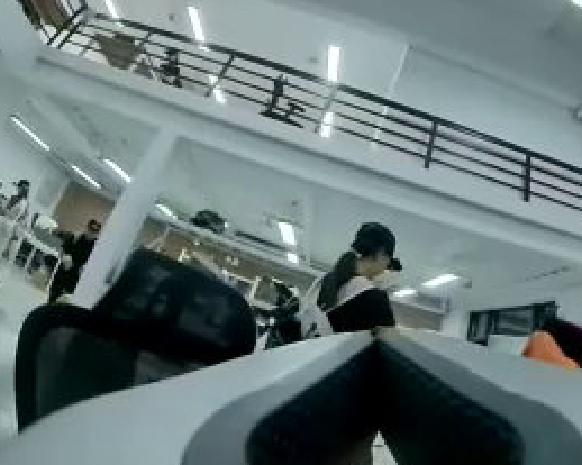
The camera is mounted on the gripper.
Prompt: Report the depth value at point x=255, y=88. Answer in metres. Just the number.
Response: 3.95

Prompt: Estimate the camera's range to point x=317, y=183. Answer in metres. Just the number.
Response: 3.25

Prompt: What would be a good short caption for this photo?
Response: A tilted view across a table in a bright two-level workspace with people in the background.

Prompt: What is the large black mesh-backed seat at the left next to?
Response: The black chair is next to the pale table in the foreground.

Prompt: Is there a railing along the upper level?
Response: Yes, there is.

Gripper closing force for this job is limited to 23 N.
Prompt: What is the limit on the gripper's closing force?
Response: 23 N

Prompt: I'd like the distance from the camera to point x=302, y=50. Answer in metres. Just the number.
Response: 5.81

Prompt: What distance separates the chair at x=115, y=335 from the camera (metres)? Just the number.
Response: 0.61

